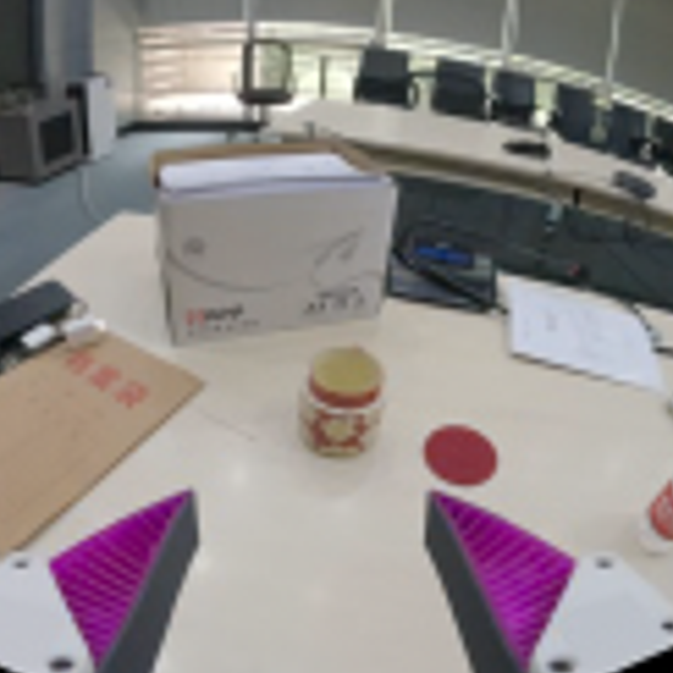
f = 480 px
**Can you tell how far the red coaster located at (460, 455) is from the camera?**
In this image, the depth of the red coaster located at (460, 455) is roughly 0.539 metres.

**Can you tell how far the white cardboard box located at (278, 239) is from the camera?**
In this image, the depth of the white cardboard box located at (278, 239) is roughly 0.604 metres.

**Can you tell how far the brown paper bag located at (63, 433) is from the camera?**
In this image, the depth of the brown paper bag located at (63, 433) is roughly 0.493 metres.

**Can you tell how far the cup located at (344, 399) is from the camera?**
In this image, the depth of the cup located at (344, 399) is roughly 0.477 metres.

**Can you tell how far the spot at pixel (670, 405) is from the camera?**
In this image, the depth of the spot at pixel (670, 405) is roughly 0.617 metres.

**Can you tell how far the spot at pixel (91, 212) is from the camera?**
In this image, the depth of the spot at pixel (91, 212) is roughly 2.916 metres.

